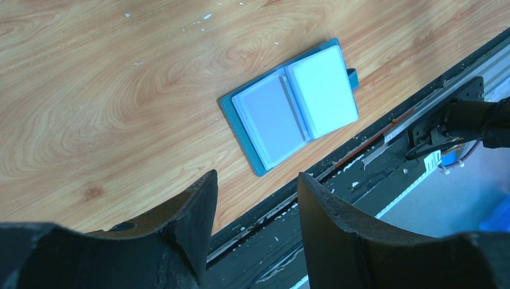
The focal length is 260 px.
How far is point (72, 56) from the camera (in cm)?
21.0
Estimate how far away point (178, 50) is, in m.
0.244
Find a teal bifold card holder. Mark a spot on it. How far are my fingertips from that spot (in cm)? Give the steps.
Where the fingertips would meet: at (257, 177), depth ≈ 14.9 cm
Teal bifold card holder: at (294, 105), depth ≈ 30.3 cm
Ahead = object depth − fingertip depth = 30.3 − 14.9 = 15.4 cm
Right of the fingertips ≈ 4.2 cm
Down from the fingertips ≈ -6.6 cm
Distance = √(ahead² + right² + down²) = √(15.4² + 4.2² + (-6.6)²) = 17.3 cm
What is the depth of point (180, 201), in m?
0.097
